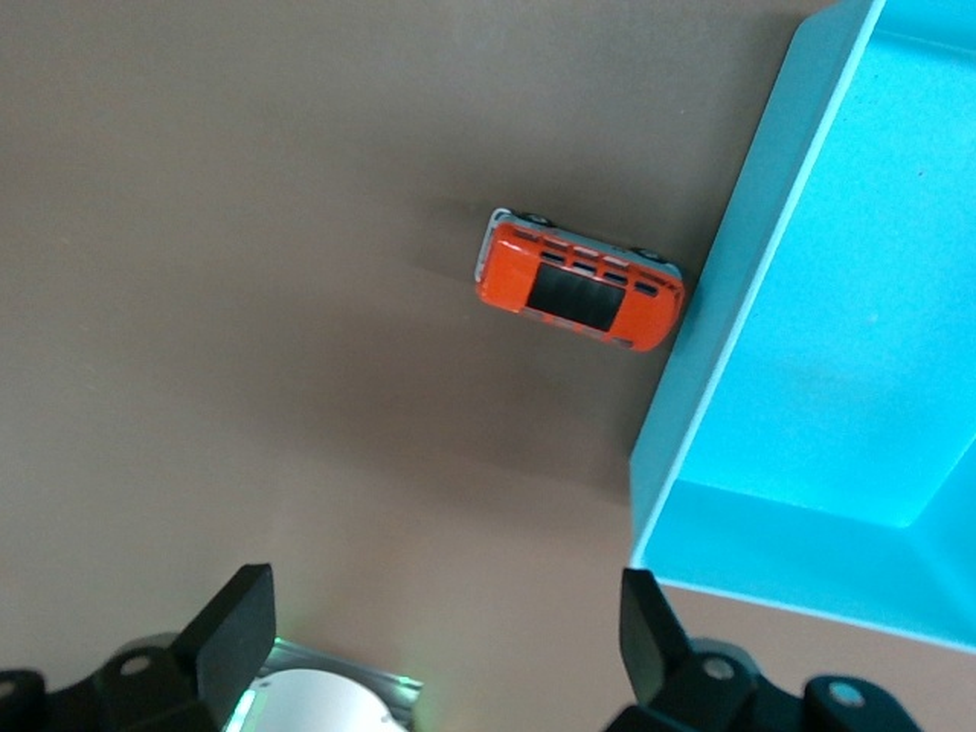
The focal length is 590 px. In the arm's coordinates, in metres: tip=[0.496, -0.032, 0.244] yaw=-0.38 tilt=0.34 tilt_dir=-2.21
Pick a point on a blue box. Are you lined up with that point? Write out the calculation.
Blue box: pixel (804, 456)
Spot straight below the gripper: (505, 294)
Offset right in the image ≈ 0.215 m
Offset up in the image ≈ -0.114 m
Image right, in the arm's axes = (cos(yaw), sin(yaw)) = (cos(-0.38), sin(-0.38)) = (0.929, -0.371)
Image up, in the arm's axes = (-sin(yaw), cos(yaw)) = (0.371, 0.929)
Move = offset right × image right + offset up × image up = 0.215 × (0.929, -0.371) + (-0.114) × (0.371, 0.929) = (0.157, -0.186) m
Goal = tip + move = (0.496, -0.032) + (0.157, -0.186) = (0.653, -0.218) m
Length of the move = √(0.157² + (-0.186)²) = 0.243 m
Lined up (within 0.02 m)? 0.243 ≥ 0.02, so no
